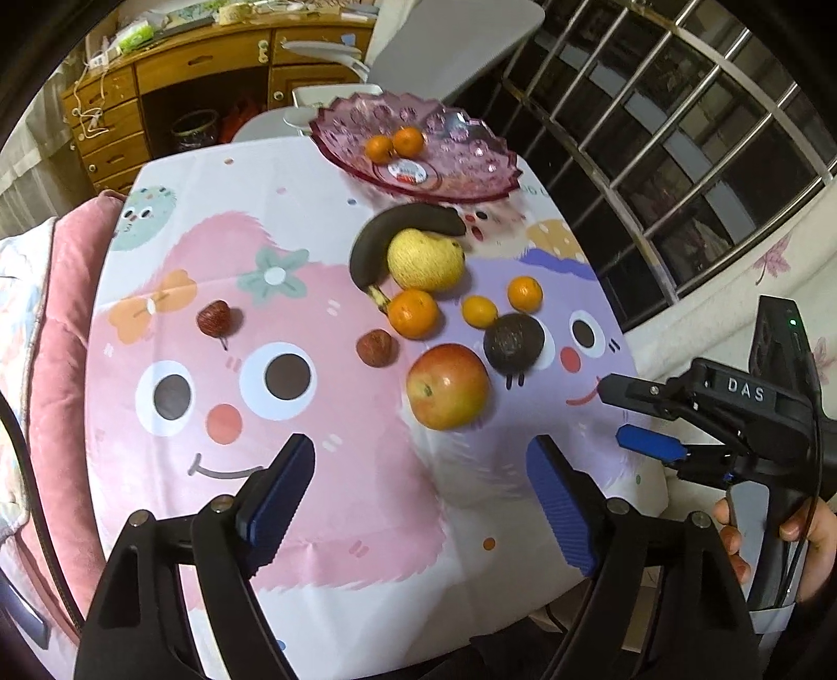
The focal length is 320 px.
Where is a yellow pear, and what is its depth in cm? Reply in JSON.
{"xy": [425, 260], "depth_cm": 27.5}
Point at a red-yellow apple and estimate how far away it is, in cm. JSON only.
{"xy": [449, 383], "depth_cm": 23.6}
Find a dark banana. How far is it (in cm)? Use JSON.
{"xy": [367, 258], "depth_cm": 29.1}
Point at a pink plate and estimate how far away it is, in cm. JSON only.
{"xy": [463, 163], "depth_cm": 41.3}
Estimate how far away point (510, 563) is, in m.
0.250
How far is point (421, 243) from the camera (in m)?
0.274
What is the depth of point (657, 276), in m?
0.428
